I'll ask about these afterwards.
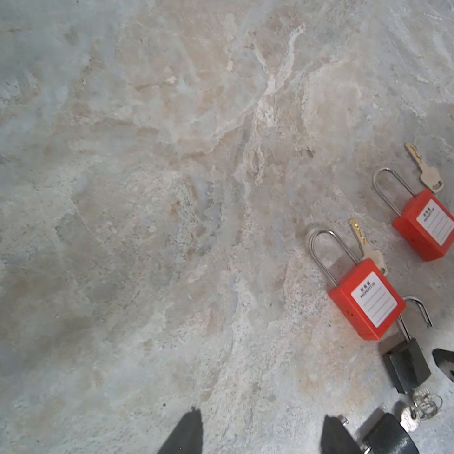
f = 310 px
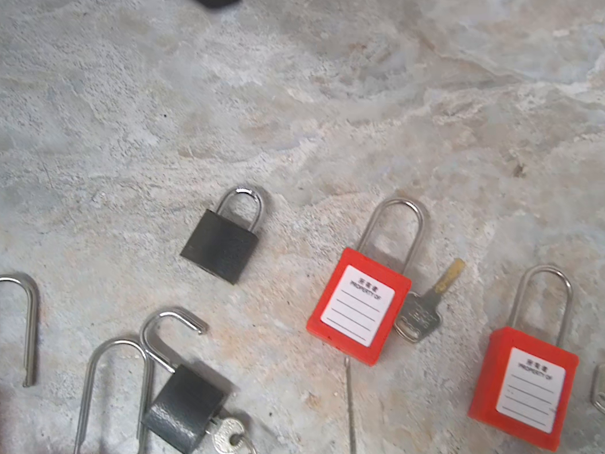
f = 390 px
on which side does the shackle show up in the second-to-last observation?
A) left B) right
B

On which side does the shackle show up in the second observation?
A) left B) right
A

